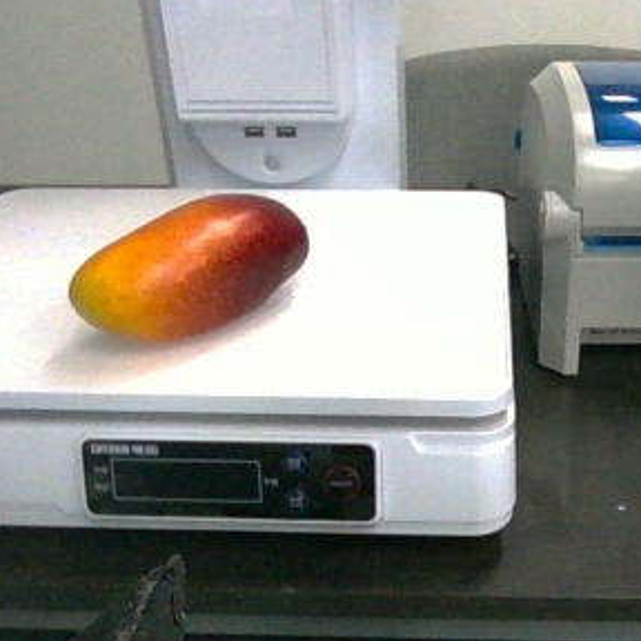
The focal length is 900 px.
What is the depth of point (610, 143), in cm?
51.4
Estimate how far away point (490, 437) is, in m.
0.399
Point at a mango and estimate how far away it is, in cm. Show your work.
Location: (210, 259)
Endpoints: (87, 322), (296, 217)
Span in the image = √((296 − 87)² + (322 − 217)²) = 234 px
True span ≈ 11.1 cm
Distance = focal length × true span / span in the image = 900 × 11.1 / 234 = 42.7 cm
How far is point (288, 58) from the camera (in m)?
0.618
